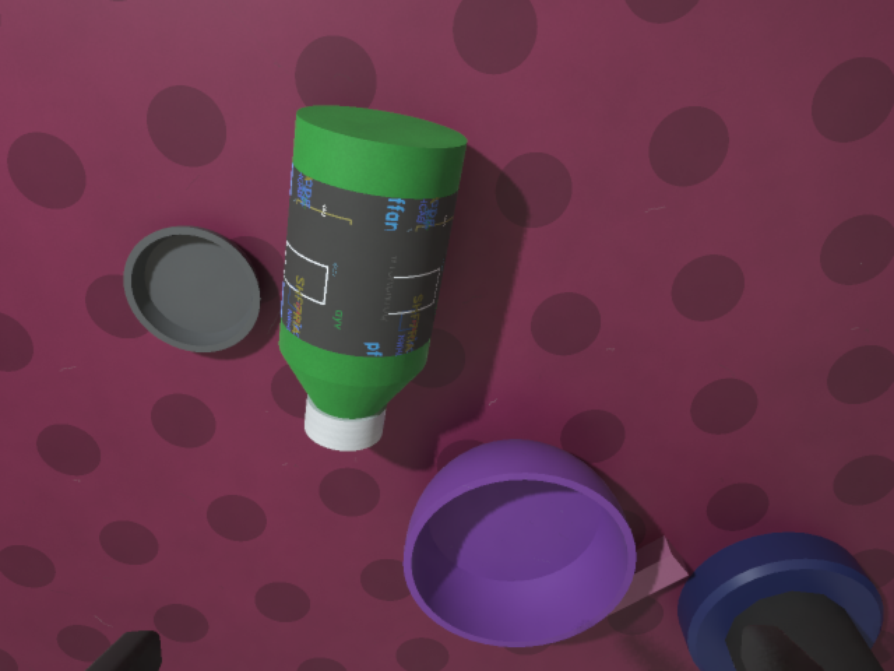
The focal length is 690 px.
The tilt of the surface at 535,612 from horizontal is 81°.
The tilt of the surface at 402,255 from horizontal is 29°.
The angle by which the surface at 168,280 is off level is 0°.
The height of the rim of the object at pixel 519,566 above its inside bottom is 1.2 in.
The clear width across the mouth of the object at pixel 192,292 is 1.8 in.
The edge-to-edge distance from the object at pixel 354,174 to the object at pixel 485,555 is 1.3 in.
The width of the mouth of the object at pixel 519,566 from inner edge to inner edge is 3.5 in.
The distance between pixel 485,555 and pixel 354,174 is 7.8 in.
